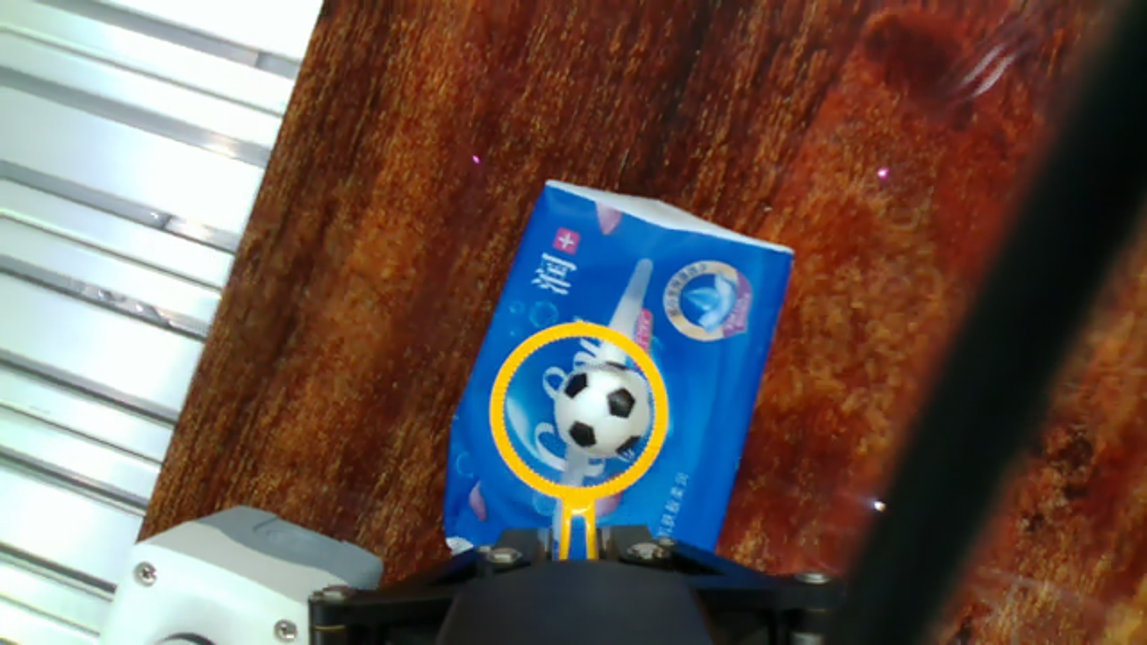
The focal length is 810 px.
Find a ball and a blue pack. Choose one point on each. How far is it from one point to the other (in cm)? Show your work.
Ball: at (603, 414), depth ≈ 27.8 cm
Blue pack: at (622, 260), depth ≈ 29.4 cm
Offset in the image plane ≈ 5.5 cm
Depth offset = 29.4 - 27.8 = 1.6 cm
Distance = √(offset in the image plane² + depth offset²) = √(5.5² + 1.6²) = 5.7 cm
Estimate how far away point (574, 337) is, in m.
0.294
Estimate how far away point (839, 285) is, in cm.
33.1
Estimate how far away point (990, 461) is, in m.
0.325
